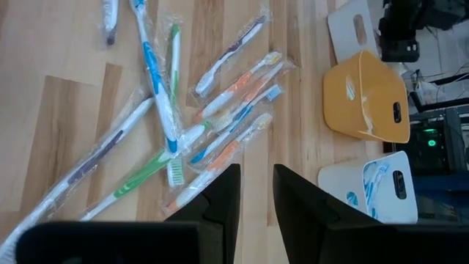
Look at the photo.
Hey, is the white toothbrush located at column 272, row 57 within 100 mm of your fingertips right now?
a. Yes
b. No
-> b.
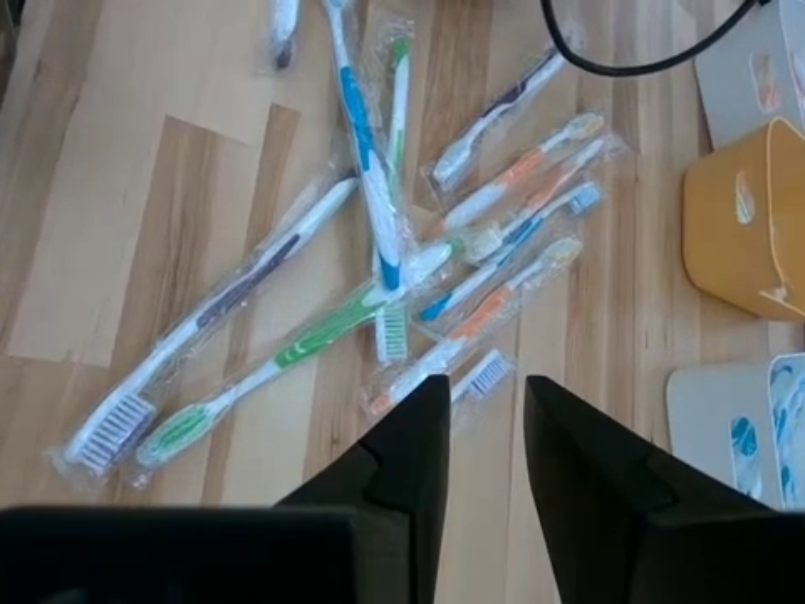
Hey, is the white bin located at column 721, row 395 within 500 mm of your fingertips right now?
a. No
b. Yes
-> b.
